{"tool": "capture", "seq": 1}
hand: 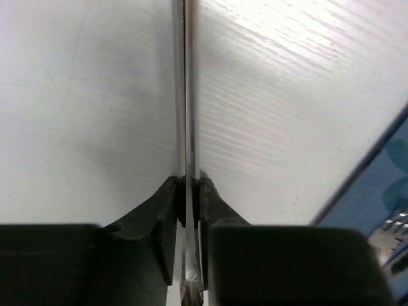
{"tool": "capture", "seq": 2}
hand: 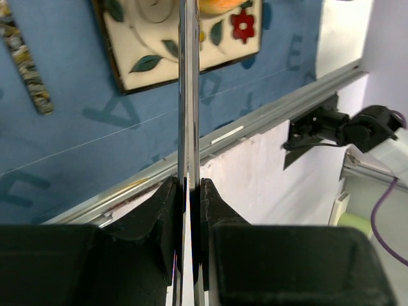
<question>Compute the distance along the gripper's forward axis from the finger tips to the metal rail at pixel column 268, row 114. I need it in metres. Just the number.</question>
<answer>0.250</answer>
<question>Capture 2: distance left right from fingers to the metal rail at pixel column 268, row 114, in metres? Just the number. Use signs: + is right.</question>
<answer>0.124</answer>
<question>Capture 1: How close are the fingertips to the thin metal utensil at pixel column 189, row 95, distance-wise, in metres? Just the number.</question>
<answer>0.052</answer>
